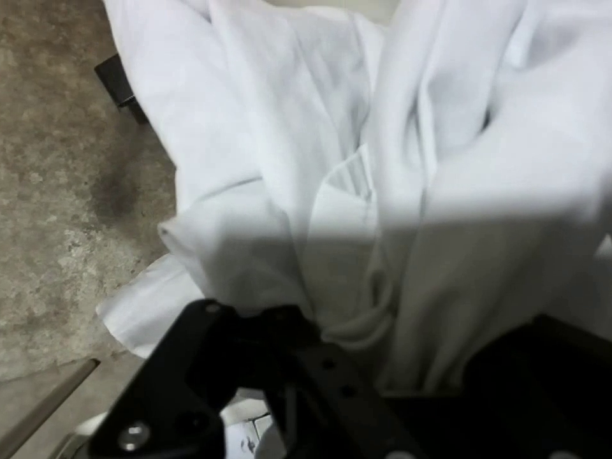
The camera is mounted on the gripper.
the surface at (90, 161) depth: 84.3 centimetres
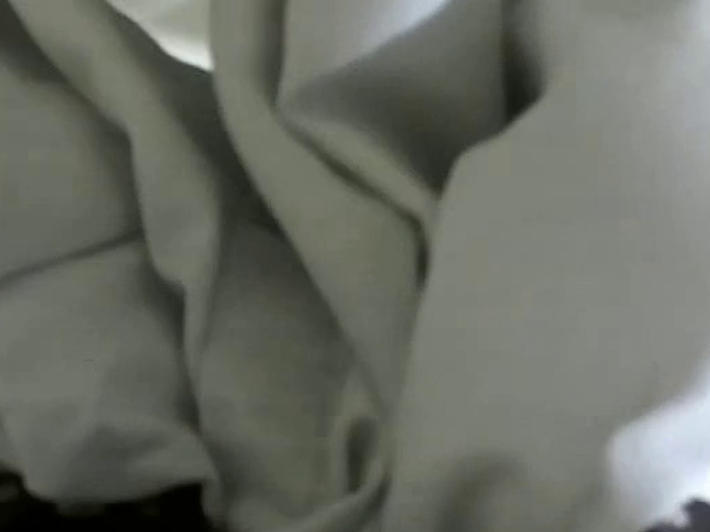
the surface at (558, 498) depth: 10.9 centimetres
